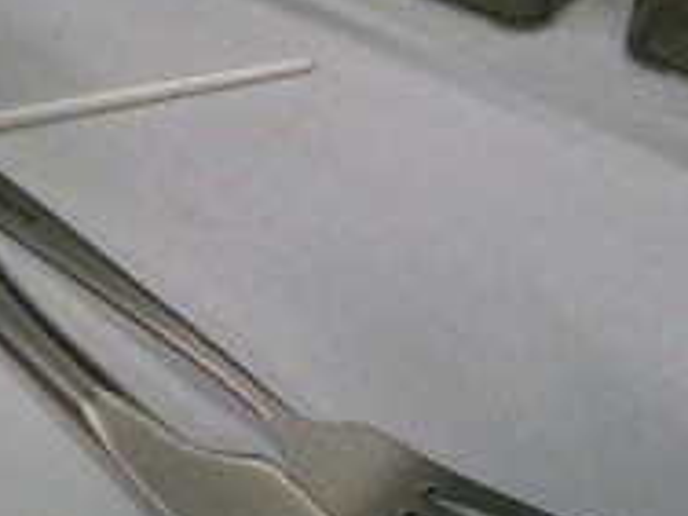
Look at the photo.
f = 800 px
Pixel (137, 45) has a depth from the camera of 25.6 centimetres.
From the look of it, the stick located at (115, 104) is 23.7 centimetres from the camera.
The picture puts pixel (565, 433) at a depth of 15.9 centimetres.
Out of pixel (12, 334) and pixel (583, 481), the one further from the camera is pixel (12, 334).
